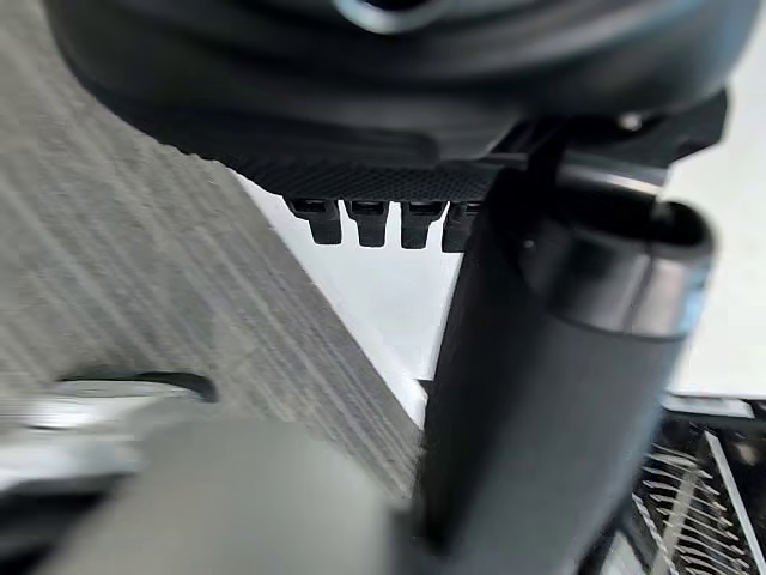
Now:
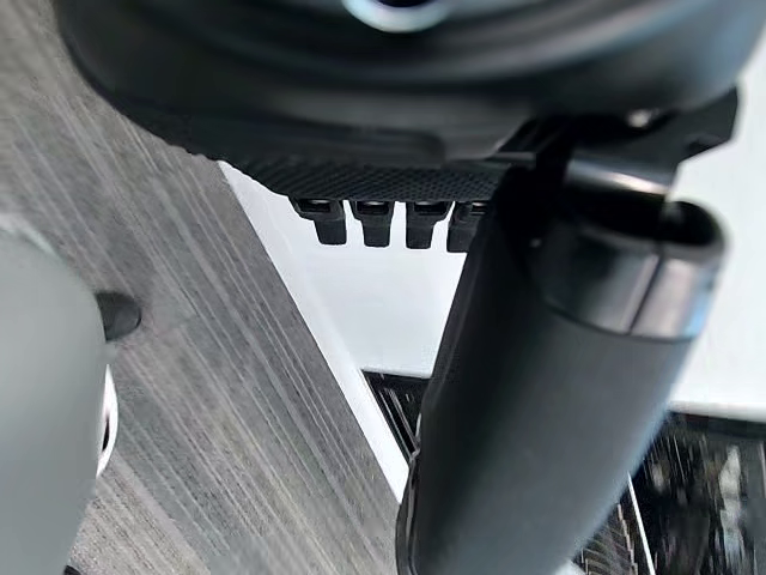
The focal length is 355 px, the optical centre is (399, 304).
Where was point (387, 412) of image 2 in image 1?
hidden
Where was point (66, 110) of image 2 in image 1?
[112, 177]
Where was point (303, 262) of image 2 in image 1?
[347, 284]
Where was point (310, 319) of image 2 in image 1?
[360, 335]
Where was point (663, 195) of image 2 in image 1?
on the gripper
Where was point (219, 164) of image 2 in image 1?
[255, 201]
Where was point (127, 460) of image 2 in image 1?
hidden
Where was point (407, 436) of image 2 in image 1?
hidden
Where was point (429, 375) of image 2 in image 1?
hidden
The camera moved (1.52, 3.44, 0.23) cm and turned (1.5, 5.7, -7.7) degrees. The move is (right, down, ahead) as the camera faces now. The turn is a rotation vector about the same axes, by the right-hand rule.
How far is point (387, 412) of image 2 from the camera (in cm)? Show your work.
In image 1: hidden, so can't triangulate
Estimated depth ≈ 63.6 cm
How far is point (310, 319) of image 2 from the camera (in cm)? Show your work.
In image 1: (360, 335)
Lens distortion: small
Corrected for the turn = (360, 335) rotated by (-1.5, -5.7, 7.7) degrees = (319, 337)
Disparity in y = 337 − 319 = 18 px
Pixels from centre = 337 − 304 = 33 px
Depth = (focal length × move down − pixels from centre × move ahead) ÷ disparity = (355 × 3.44 − 33 × 0.23) ÷ 18 = (1221.2 − 7.59) ÷ 18 = 1213.61 ÷ 18 = 67.4 cm
